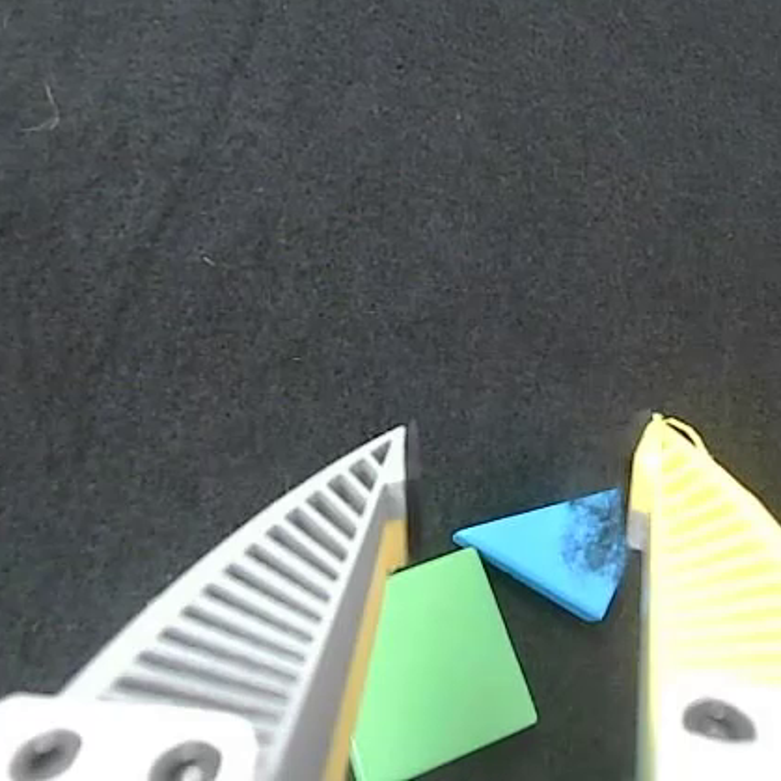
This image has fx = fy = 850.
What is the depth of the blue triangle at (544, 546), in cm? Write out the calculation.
True size: about 2.0 cm
Edge pixels: (535, 510), (561, 609)
Size in the image = sqrt((561 - 535)^2 + (609 - 510)^2) = 102 px
Depth = focal length * true size / size in the image = 850 * 2.0 / 102 = 16.7 cm
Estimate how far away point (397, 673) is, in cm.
15.8
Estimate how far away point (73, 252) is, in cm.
19.2
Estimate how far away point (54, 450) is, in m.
0.175
